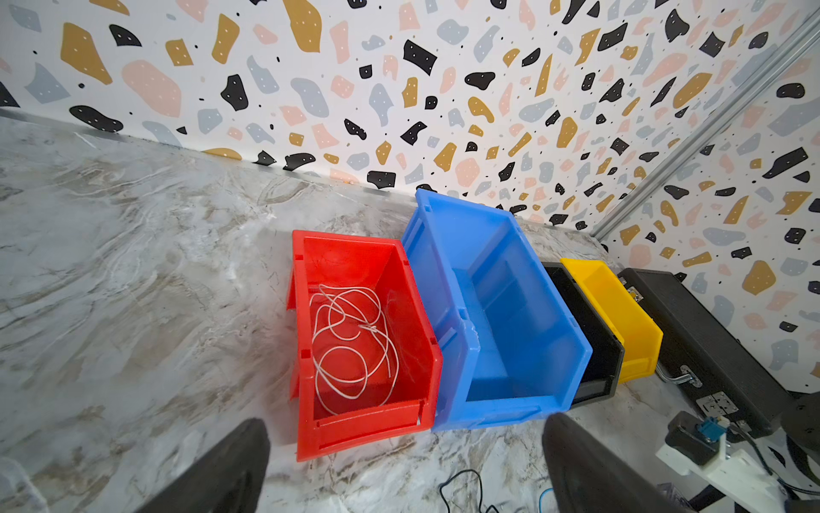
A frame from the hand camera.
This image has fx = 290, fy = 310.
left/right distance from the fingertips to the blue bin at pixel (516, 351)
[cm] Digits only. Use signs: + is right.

+14.0

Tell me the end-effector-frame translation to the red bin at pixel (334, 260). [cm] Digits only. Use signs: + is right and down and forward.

-7.7, +4.9, +22.1

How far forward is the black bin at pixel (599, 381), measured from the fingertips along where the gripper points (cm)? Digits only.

20.0

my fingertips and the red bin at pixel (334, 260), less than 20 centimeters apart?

No

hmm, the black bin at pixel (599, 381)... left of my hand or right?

right

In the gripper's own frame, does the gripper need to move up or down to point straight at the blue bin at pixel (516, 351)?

down

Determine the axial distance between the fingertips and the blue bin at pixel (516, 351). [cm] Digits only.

21.4

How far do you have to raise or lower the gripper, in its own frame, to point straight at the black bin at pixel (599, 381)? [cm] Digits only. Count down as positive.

+19.8

